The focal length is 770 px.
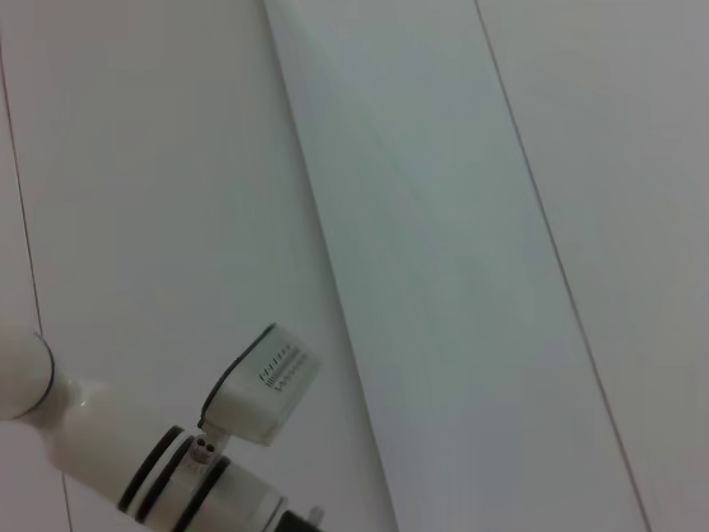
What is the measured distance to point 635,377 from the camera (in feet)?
2.021

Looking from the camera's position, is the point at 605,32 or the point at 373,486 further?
the point at 373,486

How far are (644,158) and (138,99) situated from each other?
606mm

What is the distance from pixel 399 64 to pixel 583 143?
260 millimetres

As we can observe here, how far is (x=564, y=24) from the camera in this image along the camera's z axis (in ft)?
2.163

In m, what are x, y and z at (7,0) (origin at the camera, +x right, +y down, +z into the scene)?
(-0.412, -0.316, 0.932)

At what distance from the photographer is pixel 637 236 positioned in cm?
61.1

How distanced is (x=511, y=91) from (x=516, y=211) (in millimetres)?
111

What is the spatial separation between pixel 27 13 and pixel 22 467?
1.730 feet

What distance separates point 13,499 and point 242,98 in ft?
1.735

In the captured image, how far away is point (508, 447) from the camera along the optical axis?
0.727 m

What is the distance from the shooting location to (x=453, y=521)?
791 millimetres

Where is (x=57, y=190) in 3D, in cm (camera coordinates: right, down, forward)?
(-34.2, -8.7, 90.2)

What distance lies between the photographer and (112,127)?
92.9 cm

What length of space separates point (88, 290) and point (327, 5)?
0.439 meters

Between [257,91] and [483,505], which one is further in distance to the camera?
[257,91]

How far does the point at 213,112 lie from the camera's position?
96.2 cm

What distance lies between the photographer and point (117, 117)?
93.2 centimetres

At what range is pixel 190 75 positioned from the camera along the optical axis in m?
0.964

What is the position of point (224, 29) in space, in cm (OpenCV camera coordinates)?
(-16.5, -30.0, 98.8)

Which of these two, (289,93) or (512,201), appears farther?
(289,93)
